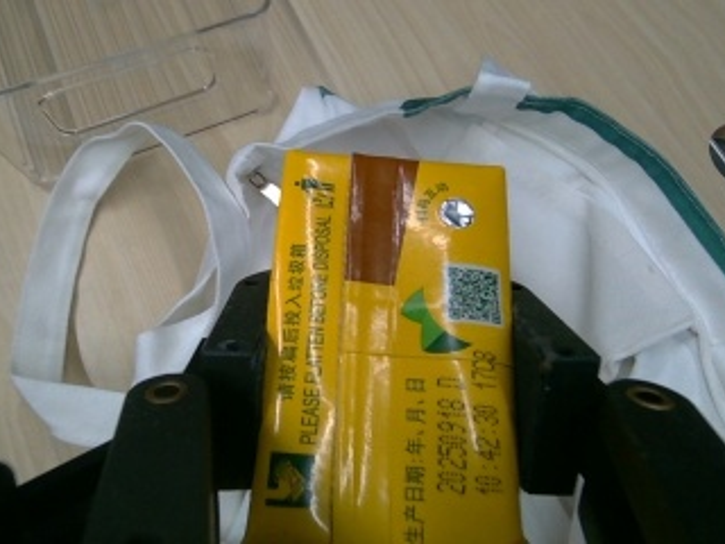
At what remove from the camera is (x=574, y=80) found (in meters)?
0.34

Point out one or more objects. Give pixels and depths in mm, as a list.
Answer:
- carton [381, 338]: 78 mm
- bag [642, 284]: 224 mm

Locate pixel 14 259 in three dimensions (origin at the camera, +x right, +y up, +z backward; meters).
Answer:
(-0.193, 0.007, -0.258)

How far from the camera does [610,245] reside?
23.6 centimetres

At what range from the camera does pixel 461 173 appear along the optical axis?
88 mm

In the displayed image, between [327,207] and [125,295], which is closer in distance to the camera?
[327,207]

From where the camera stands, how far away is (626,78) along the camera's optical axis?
34.0 centimetres

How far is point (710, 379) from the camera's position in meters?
0.22

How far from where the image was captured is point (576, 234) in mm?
252

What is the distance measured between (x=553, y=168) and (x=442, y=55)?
0.13 meters

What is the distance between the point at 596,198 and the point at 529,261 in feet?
0.15

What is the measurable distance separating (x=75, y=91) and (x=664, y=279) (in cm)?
27.9

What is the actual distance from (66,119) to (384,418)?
239 millimetres

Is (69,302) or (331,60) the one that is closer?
(69,302)

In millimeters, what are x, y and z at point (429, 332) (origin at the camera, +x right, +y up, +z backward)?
(10, -10, -79)

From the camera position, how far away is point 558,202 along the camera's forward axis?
0.26 meters

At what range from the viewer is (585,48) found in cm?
34.5
